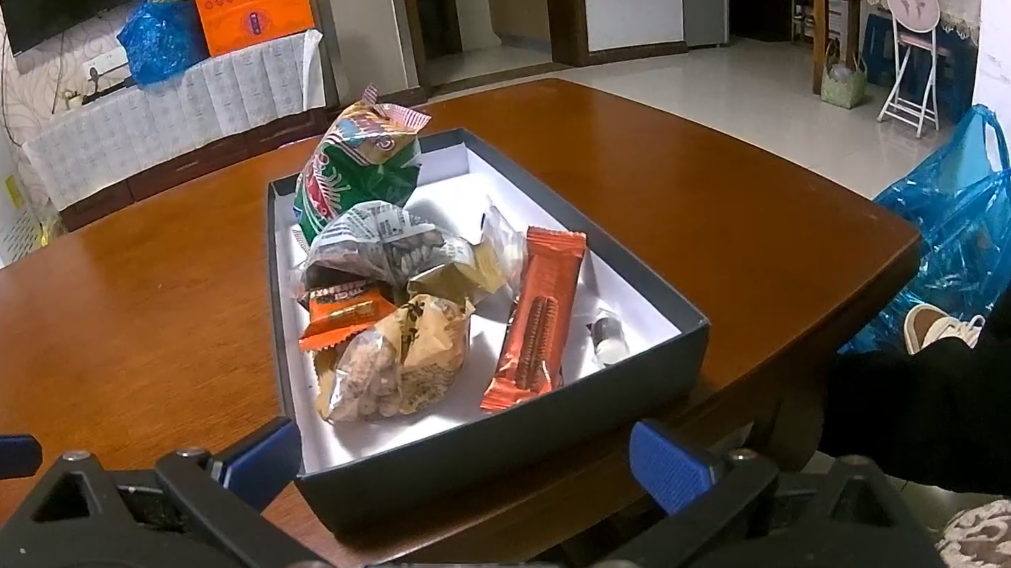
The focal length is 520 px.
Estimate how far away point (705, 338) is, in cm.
20.9
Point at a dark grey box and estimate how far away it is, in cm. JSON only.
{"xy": [498, 440], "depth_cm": 19.3}
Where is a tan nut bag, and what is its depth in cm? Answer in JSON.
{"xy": [402, 364], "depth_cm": 23.0}
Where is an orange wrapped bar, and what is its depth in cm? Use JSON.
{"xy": [539, 322], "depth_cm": 24.8}
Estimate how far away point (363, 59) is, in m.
2.23
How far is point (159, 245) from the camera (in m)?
0.44
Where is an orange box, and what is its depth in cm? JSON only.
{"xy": [252, 3], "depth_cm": 156.8}
